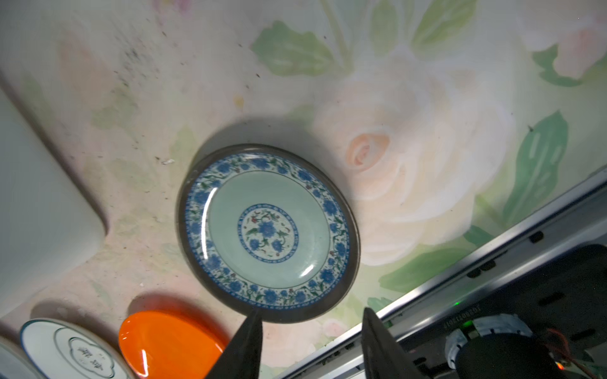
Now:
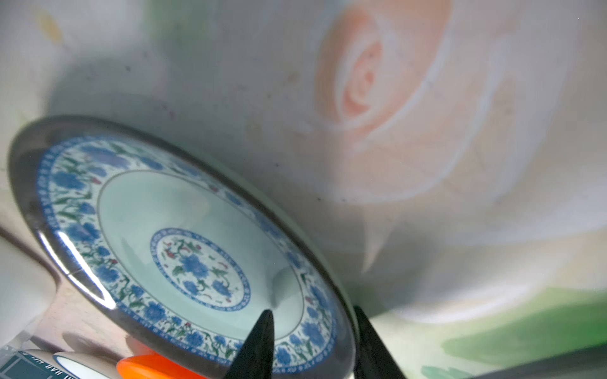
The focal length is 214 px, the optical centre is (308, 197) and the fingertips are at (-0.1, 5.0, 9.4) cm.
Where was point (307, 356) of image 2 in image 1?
[319, 292]
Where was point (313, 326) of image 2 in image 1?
[328, 270]
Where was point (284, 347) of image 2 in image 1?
[302, 290]
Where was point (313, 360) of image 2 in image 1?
[323, 294]
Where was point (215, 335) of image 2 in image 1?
[251, 284]
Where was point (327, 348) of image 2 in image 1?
[335, 282]
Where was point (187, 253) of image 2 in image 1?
[267, 220]
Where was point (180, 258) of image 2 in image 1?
[260, 223]
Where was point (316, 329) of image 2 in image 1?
[330, 272]
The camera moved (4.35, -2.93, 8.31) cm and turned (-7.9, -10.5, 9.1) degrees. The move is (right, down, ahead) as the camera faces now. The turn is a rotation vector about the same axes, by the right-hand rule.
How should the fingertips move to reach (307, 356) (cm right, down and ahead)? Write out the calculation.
Same point in image 1: (319, 292)
Lens distortion: small
Corrected for the turn = (319, 292) rotated by (7.9, 10.5, -9.1) degrees = (370, 255)
Parallax in y = 255 - 356 = -101 px
Pixels from centre = 255 - 197 = 58 px
Depth = (focal length · move down - pixels from centre · move ahead) / parallax = (214 · (-2.93) - 58 · 8.31) / (-101) = (-627.02 - 481.98) / (-101) = -1109 / (-101) = 11.0 cm
Right of the camera ≈ -0.1 cm
Down from the camera ≈ 7.6 cm
From the fingertips = (right, down, depth) - fingertips = (-0.1, 7.6, 11.0) - (-0.1, 5.0, 9.4) = (0.0, 2.6, 1.6) cm
If I closed now, would that point be between the fingertips? no
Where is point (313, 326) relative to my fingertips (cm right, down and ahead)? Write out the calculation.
Same point in image 1: (328, 270)
Lens distortion: small
Corrected for the turn = (328, 270) rotated by (7.9, 10.5, -9.1) degrees = (376, 233)
Parallax in y = 233 - 326 = -93 px
Pixels from centre = 233 - 197 = 36 px
Depth = (focal length · move down - pixels from centre · move ahead) / parallax = (214 · (-2.93) - 36 · 8.31) / (-93) = (-627.02 - 299.16) / (-93) = -926.18 / (-93) = 10.0 cm
Right of the camera ≈ 0.2 cm
Down from the camera ≈ 5.6 cm
From the fingertips = (right, down, depth) - fingertips = (0.2, 5.6, 10.0) - (-0.1, 5.0, 9.4) = (0.3, 0.6, 0.6) cm
If I closed now, would that point be between the fingertips? yes
